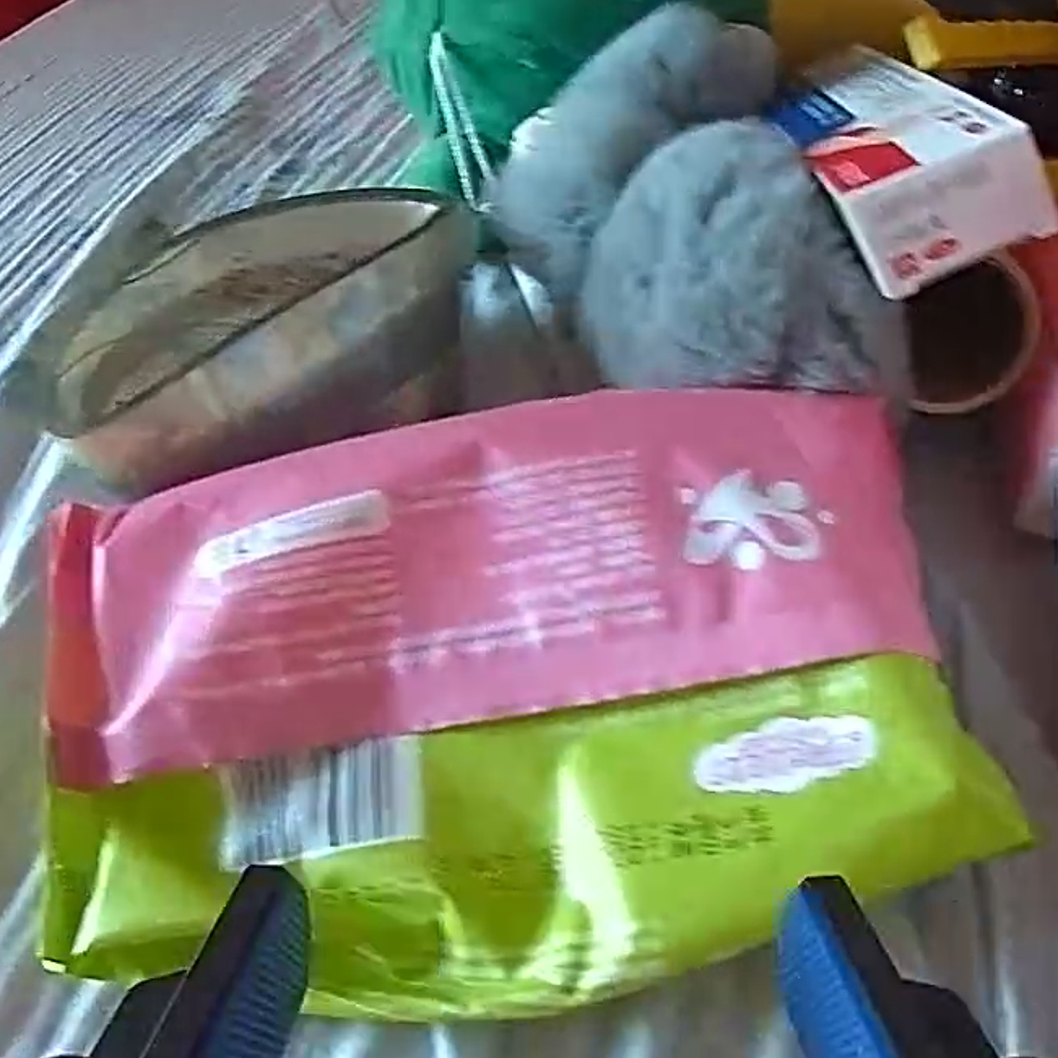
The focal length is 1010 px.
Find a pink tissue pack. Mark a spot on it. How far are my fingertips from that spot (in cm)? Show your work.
Where the fingertips would meet: at (534, 895), depth ≈ 13.1 cm
Pink tissue pack: at (579, 551), depth ≈ 16.7 cm
Forward = object depth − fingertip depth = 16.7 − 13.1 = 3.6 cm
Right of the fingertips ≈ 0.7 cm
Down from the fingertips ≈ -4.8 cm
Total distance = √(forward² + right² + down²) = √(3.6² + 0.7² + (-4.8)²) = 6.0 cm
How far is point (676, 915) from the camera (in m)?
0.142
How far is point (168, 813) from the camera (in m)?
0.164
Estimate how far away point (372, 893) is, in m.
0.156
